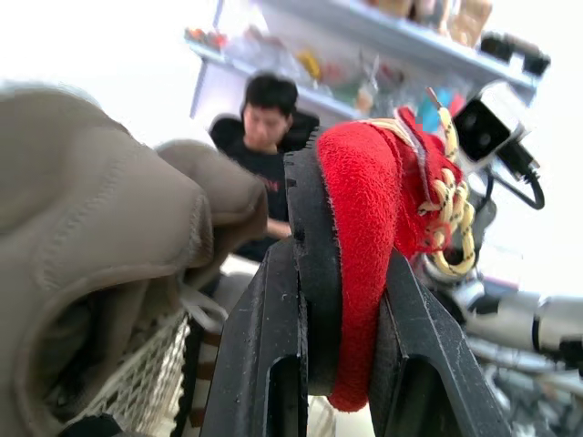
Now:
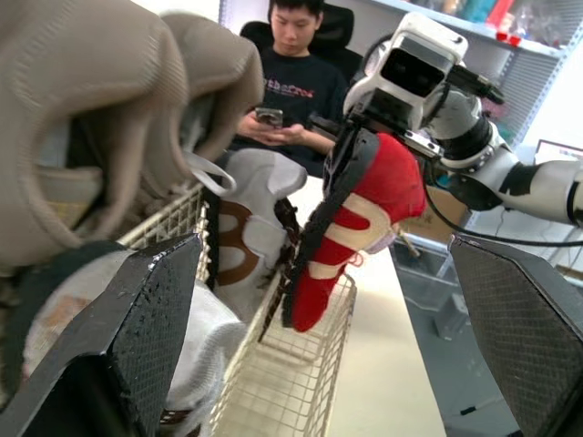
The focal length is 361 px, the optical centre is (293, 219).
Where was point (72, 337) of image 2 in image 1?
on the gripper
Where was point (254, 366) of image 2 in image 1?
out of view
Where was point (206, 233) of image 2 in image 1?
[182, 360]
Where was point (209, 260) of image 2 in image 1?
[183, 393]
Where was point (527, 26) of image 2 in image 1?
hidden
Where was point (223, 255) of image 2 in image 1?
[201, 388]
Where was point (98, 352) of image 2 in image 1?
on the gripper
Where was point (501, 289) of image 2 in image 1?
on the gripper
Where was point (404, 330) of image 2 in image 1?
out of view
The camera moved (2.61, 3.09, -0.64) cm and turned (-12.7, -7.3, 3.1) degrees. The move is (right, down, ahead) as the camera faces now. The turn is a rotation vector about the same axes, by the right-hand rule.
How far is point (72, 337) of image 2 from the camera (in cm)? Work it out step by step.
Match in image 1: it moves with the camera, so can't triangulate
Depth ≈ 5.8 cm
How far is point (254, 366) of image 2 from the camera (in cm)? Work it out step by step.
Match in image 1: out of view, so can't triangulate
Depth ≈ 36.4 cm
